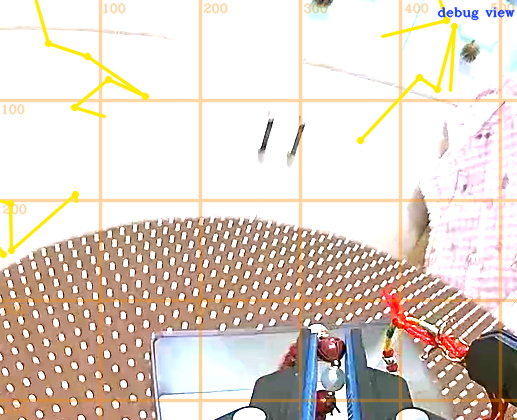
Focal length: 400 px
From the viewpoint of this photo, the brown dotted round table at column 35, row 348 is 220 mm away.
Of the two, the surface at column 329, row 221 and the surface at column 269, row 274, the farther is the surface at column 329, row 221.
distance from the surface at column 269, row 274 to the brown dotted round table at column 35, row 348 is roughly 190 mm
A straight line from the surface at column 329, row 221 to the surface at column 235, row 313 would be 770 mm long.
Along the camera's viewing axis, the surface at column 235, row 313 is 284 mm out.
